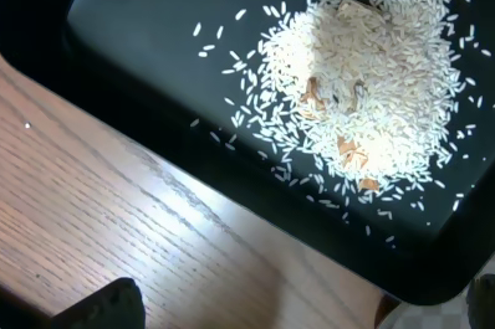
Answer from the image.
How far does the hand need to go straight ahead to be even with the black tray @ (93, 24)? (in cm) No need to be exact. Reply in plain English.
16 centimetres more.

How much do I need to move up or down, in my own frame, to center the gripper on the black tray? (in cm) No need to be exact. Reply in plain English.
About 4 centimetres up.

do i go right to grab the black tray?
No.

